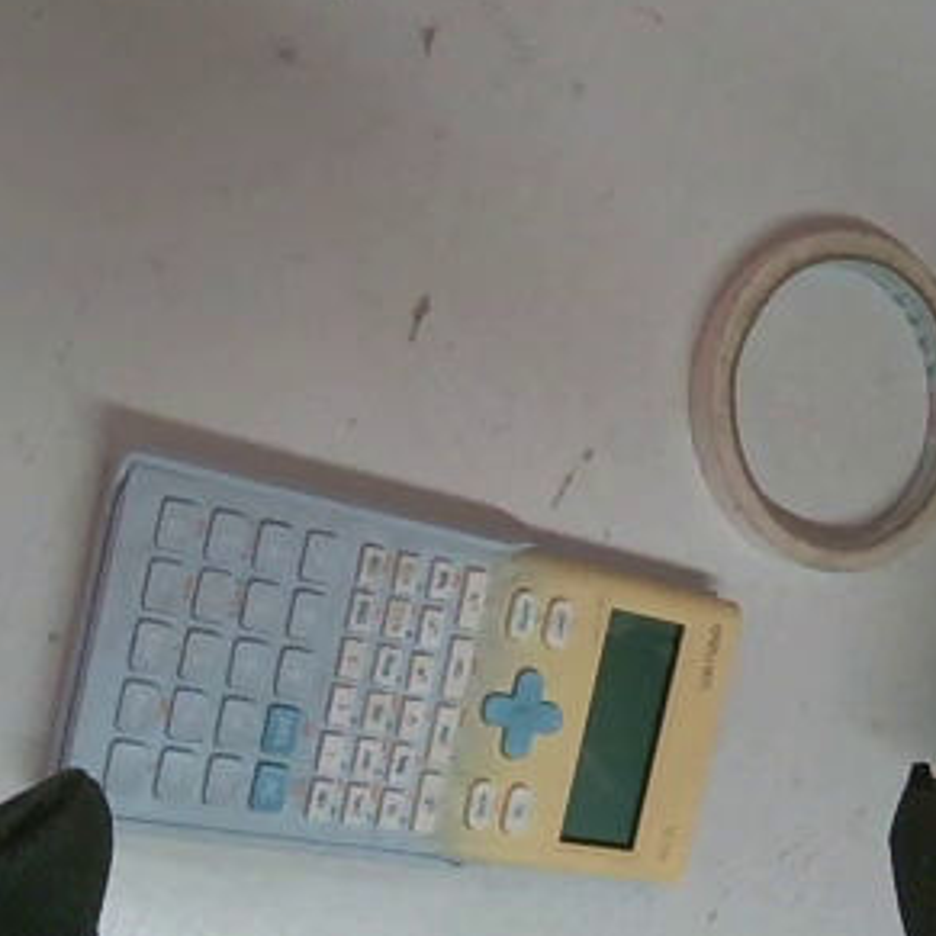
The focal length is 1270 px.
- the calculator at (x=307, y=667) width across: 7.7 centimeters
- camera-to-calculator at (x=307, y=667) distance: 27.9 centimeters
